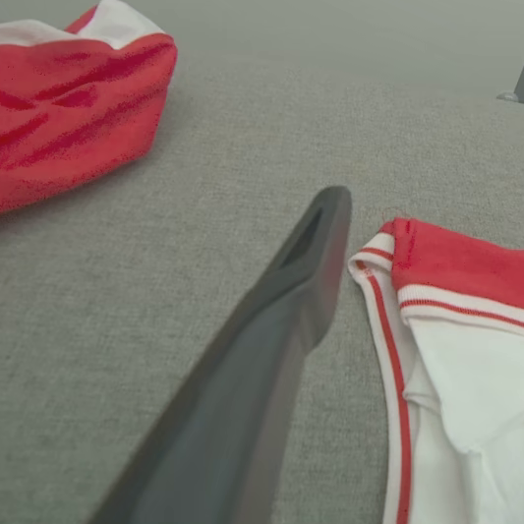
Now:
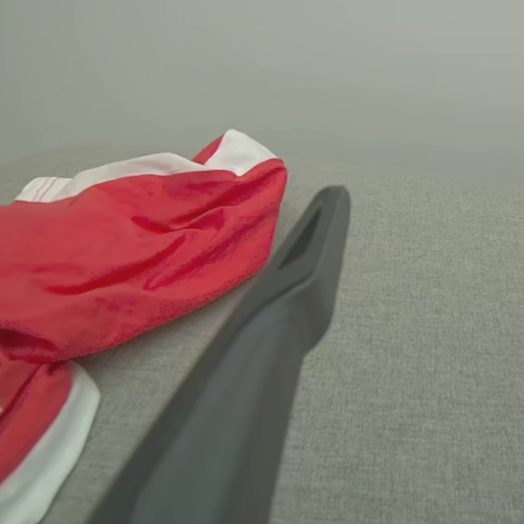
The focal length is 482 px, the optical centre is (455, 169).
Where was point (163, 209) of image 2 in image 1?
[24, 83]
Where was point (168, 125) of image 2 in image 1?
[56, 9]
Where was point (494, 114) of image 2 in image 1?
[427, 20]
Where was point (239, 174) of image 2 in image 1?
[116, 47]
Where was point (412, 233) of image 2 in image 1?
[323, 128]
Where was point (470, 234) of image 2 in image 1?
[386, 133]
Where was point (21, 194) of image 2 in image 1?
out of view
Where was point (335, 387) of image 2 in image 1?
[223, 277]
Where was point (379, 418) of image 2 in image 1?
hidden
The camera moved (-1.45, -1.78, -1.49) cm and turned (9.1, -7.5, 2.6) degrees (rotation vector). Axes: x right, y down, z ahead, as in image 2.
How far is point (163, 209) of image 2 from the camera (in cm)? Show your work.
Match in image 1: (24, 83)
Lens distortion: too large to triangulate
Estimated depth ≈ 28.1 cm
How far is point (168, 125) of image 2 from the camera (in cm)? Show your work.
Match in image 1: (56, 9)
Lens distortion: too large to triangulate
Estimated depth ≈ 74.1 cm
